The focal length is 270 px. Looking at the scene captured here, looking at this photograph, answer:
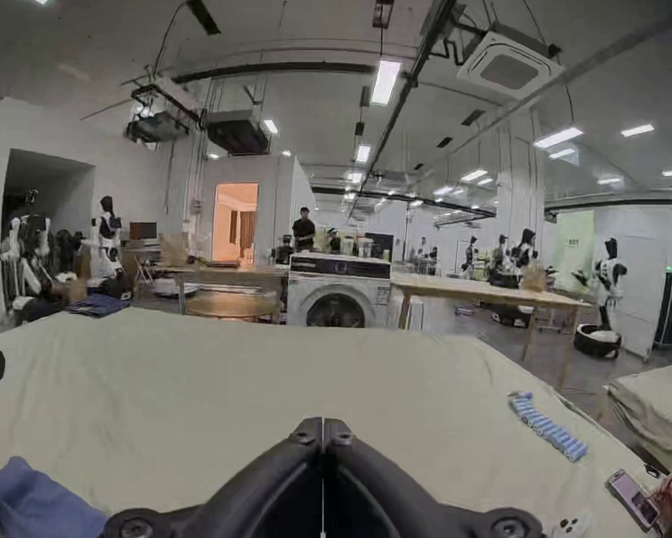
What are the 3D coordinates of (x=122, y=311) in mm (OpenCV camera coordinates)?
(-996, 171, 987)

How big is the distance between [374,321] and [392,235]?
678.2cm

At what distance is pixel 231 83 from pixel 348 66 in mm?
3979

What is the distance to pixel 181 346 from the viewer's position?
736mm

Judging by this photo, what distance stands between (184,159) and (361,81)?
182.19 inches

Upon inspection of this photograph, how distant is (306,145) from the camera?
329.01 inches

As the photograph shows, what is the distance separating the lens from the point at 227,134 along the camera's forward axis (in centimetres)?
498.9

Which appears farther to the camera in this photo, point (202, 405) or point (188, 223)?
point (188, 223)

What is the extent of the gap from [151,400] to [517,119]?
8.150m

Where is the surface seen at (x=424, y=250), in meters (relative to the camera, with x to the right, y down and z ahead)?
(2.672, -0.603, 7.924)

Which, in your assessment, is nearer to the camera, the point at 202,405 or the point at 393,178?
the point at 202,405

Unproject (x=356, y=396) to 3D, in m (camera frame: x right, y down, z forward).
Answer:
(0.051, 0.294, 0.576)

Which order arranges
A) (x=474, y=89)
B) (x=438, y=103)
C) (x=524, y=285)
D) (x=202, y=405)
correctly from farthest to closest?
(x=438, y=103) → (x=474, y=89) → (x=524, y=285) → (x=202, y=405)

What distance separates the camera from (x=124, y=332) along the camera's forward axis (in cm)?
75.8

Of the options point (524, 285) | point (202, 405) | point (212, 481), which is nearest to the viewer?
point (212, 481)

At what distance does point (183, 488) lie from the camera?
0.808 ft

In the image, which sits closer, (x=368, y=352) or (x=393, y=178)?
(x=368, y=352)

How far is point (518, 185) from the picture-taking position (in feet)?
17.886

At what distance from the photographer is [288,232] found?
6.455m

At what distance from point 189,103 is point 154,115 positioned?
113.8cm

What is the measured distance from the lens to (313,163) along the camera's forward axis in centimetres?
841.0

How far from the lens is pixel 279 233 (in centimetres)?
641.4

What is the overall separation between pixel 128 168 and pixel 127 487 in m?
6.184
